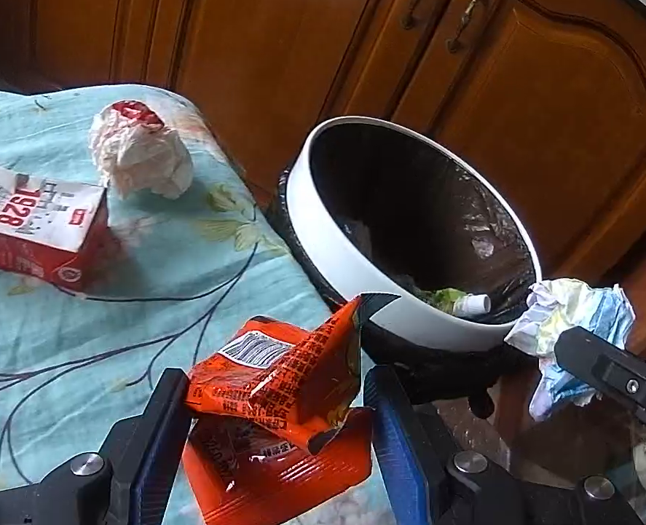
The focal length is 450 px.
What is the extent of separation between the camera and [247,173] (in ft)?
2.71

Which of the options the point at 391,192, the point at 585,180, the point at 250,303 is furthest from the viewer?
the point at 585,180

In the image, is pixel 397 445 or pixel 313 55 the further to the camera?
pixel 313 55

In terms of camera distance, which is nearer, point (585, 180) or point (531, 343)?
point (531, 343)

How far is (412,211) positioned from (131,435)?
13.78 inches

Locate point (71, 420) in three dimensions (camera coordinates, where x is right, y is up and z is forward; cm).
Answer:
(-10.8, -7.0, 17.2)

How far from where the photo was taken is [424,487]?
0.240ft

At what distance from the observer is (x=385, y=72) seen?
0.62 m

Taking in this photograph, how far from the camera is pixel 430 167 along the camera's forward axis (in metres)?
0.38

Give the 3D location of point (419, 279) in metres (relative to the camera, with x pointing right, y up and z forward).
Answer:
(0.090, -0.015, 0.423)

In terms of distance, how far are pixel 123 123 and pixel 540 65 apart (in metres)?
0.55

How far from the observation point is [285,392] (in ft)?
0.30

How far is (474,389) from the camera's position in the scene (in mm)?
283

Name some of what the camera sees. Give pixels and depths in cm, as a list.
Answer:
- white cap (479, 304): 35.4 cm
- crumpled orange snack wrapper (280, 421): 8.9 cm
- white-rimmed bin (349, 250): 24.6 cm
- crumpled white wrapper (141, 155): 23.4 cm
- red-and-white carton (25, 228): 19.3 cm

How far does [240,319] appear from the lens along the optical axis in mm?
238

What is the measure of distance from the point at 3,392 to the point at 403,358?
8.53 inches

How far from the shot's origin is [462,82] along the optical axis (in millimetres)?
609
